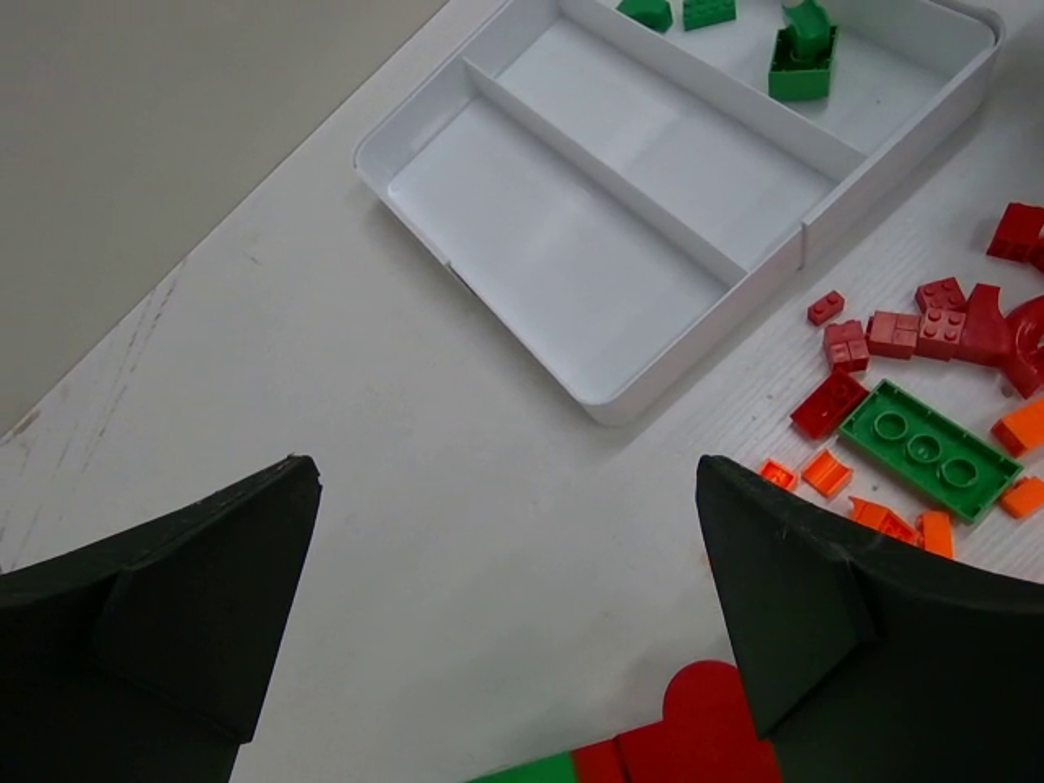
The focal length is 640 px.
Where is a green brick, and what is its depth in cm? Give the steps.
Pixel: (930, 449)
Edges: (910, 480), (949, 419)
Span in pixels = sqrt((949 - 910)^2 + (480 - 419)^2) = 72 px
Actual span: about 3.1 cm
Depth = focal length * actual span / span in pixels = 640 * 3.1 / 72 = 27.6 cm
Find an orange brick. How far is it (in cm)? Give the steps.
Pixel: (827, 477)
Edges: (812, 458), (842, 488)
Span in pixels = sqrt((842 - 812)^2 + (488 - 458)^2) = 42 px
Actual span: about 1.8 cm
Depth = focal length * actual span / span in pixels = 640 * 1.8 / 42 = 27.4 cm
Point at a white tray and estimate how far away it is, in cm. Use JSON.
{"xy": [604, 170], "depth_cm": 37.1}
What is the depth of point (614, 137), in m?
0.398
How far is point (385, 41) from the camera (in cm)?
50.3
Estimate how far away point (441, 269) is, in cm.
41.8
